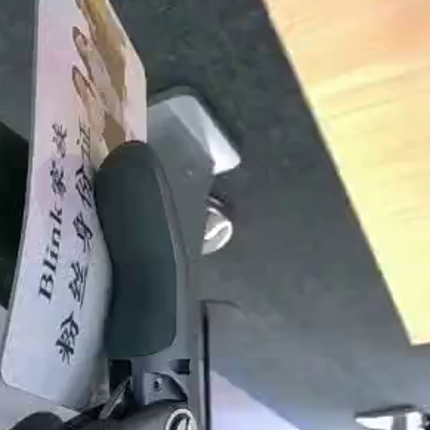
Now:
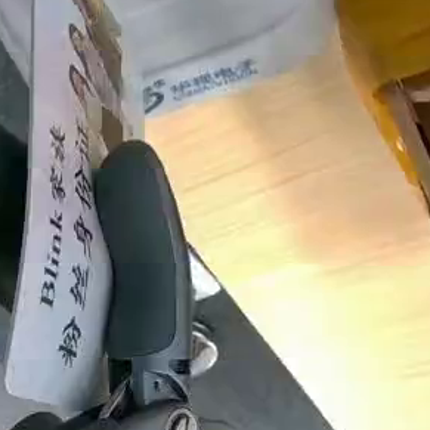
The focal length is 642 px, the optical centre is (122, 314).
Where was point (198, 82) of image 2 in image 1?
out of view
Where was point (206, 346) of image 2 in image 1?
[221, 223]
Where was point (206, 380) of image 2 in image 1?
[215, 260]
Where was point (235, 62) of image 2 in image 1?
out of view
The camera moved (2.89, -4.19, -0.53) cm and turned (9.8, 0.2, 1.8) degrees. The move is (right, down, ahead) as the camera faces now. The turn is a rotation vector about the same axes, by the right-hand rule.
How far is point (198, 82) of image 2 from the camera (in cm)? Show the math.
Match in image 1: out of view, so can't triangulate
Estimated depth ≈ 17.9 cm
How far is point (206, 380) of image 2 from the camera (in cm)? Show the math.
Match in image 1: (215, 260)
Lens distortion: small
Corrected for the turn = (215, 260) rotated by (-9.8, -0.2, -1.8) degrees = (213, 367)
Parallax in y = 367 - 380 = -13 px
Pixels from centre = 367 - 314 = 53 px
Depth = (focal length · move down - pixels from centre · move ahead) / parallax = (642 · (-4.19) - 53 · (-0.53)) / (-13) = (-2689.98 - (-28.09)) / (-13) = -2661.89 / (-13) = 204.8 cm
